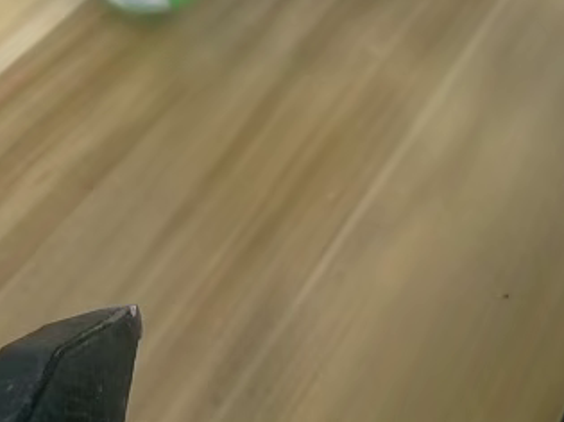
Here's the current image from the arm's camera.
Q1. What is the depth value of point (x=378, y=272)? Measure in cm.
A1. 28.2cm

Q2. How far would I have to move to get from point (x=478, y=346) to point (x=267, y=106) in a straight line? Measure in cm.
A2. 13.9cm

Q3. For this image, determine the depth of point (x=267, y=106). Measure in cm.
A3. 32.0cm

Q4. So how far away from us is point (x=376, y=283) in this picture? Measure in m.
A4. 0.279m

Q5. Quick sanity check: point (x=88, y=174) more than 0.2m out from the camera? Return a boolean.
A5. true

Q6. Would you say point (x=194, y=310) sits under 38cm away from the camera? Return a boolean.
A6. true

